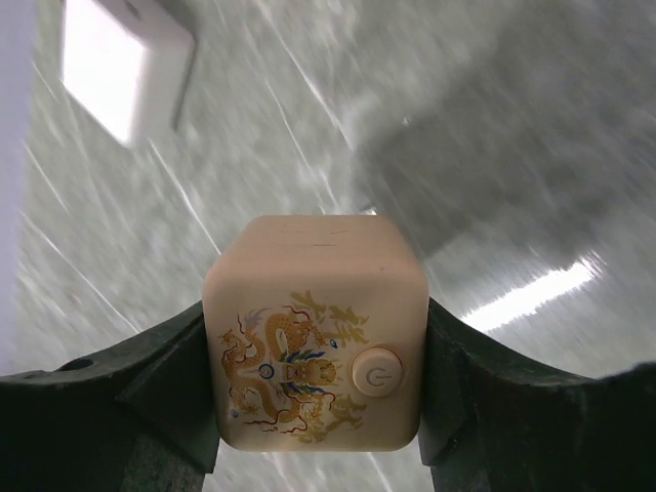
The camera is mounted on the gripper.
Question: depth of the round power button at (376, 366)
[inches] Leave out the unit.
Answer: 4

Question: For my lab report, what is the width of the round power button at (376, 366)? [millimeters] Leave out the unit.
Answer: 11

